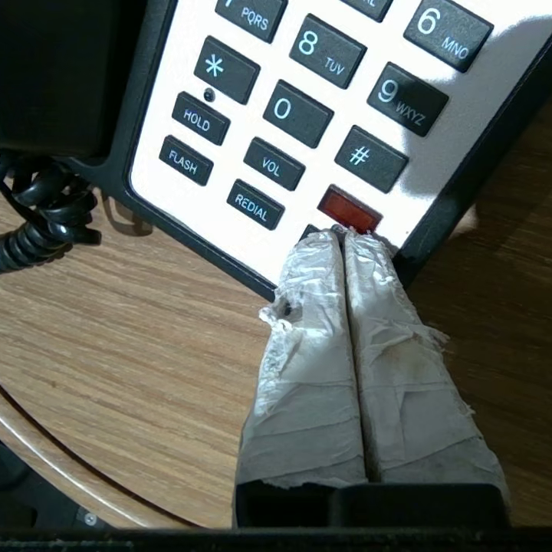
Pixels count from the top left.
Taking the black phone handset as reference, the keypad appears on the right side in the photo.
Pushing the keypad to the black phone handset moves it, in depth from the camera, farther
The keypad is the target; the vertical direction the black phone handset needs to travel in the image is up.
